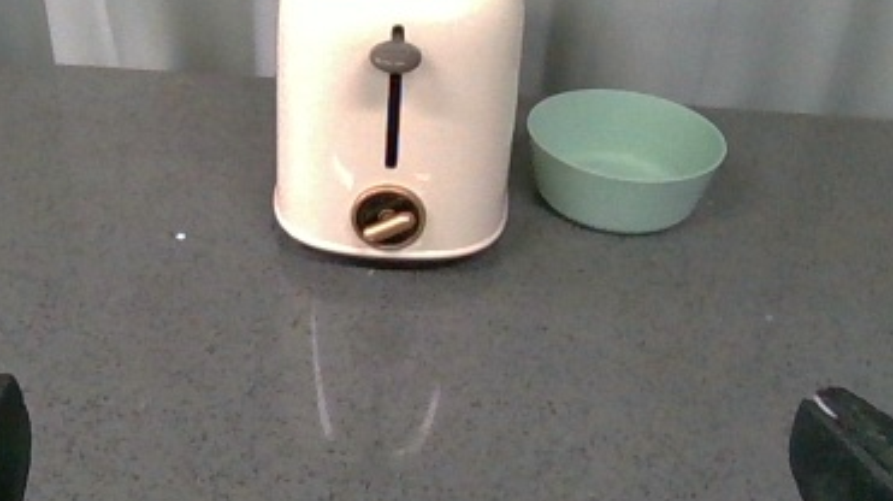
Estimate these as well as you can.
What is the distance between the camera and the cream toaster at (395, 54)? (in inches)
17.7 in
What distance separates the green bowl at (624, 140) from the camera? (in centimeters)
64.7 cm
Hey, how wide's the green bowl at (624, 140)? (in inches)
4.3 in
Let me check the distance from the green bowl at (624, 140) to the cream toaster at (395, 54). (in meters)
0.262 m
